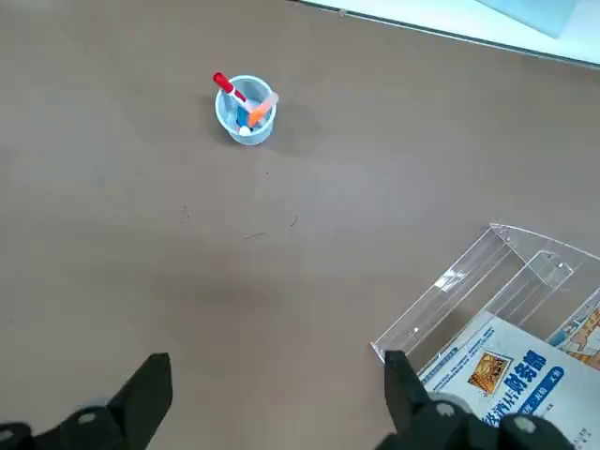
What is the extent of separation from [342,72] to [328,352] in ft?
1.647

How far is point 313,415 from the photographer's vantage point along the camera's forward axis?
0.663 meters

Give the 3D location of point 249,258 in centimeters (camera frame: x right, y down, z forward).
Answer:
(-9.1, 5.6, 64.5)

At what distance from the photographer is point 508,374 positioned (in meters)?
0.482

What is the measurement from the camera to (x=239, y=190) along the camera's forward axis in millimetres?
639

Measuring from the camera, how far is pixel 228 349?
650 mm

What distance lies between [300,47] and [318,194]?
259 millimetres

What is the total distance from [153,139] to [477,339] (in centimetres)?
62.6

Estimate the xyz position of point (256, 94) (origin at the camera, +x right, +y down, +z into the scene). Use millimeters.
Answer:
(-71, -209, 571)

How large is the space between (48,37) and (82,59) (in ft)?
0.214

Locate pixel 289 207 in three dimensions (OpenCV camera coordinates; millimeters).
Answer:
(-21, -34, 644)

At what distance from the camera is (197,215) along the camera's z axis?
63.8 centimetres

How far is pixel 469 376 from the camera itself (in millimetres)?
520

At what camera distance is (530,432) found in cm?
8.5

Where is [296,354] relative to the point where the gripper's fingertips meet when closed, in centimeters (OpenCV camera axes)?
(0.0, 17.8, 50.1)

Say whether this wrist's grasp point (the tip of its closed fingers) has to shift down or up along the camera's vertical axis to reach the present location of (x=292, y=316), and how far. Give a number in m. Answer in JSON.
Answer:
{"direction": "down", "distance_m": 0.107}

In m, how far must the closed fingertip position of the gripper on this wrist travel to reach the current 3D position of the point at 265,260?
0.494

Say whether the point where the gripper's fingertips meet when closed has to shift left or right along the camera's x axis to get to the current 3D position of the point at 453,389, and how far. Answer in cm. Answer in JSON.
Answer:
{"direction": "right", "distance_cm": 22.9}

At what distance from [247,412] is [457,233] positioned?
500 millimetres

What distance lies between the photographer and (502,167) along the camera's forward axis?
0.656 m

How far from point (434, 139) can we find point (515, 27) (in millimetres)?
245

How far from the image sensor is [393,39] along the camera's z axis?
63.8 centimetres
